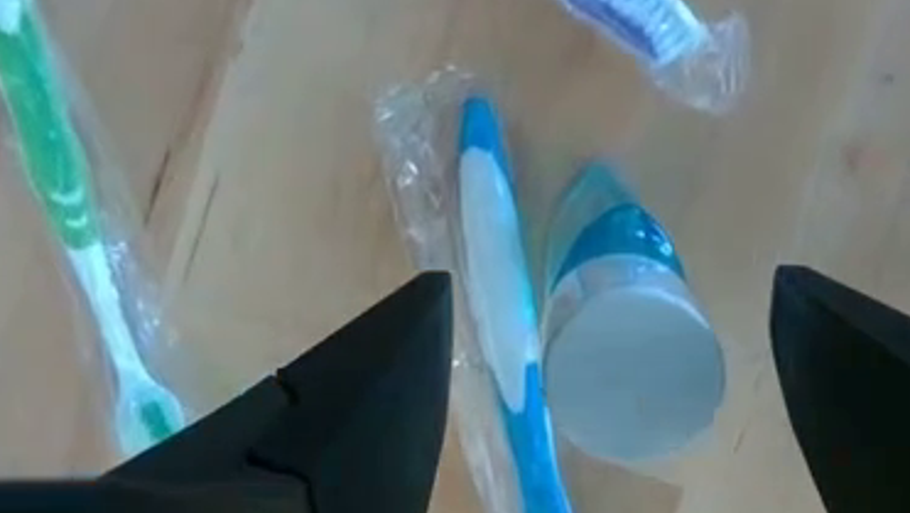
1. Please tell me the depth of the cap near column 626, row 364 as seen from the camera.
10cm
